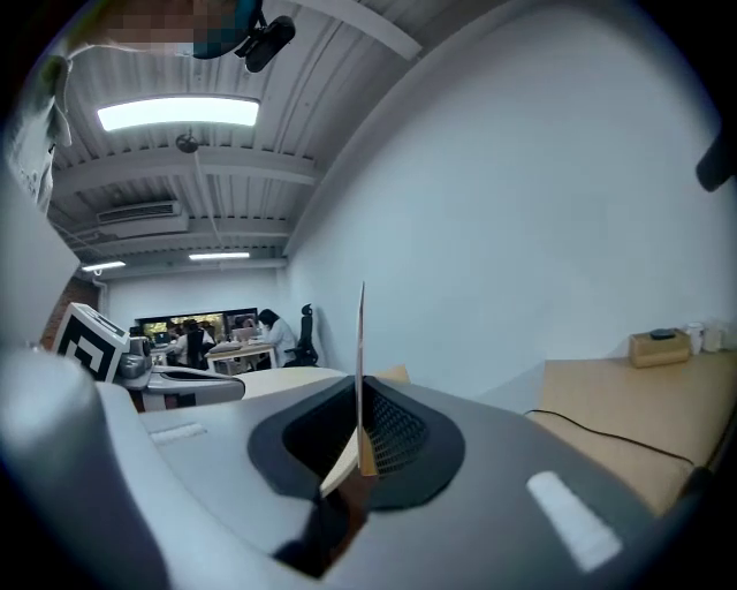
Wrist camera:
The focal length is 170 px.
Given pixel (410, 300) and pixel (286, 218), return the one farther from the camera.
Between pixel (410, 300) and pixel (286, 218), the greater distance from the camera belongs to pixel (286, 218).

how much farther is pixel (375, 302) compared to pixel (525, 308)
Pixel (375, 302) sits deeper in the scene than pixel (525, 308), by 0.83 meters.

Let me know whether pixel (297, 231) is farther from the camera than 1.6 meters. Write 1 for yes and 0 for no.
1

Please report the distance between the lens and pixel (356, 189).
The depth of pixel (356, 189) is 1.47 meters.

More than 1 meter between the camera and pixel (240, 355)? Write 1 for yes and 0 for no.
1

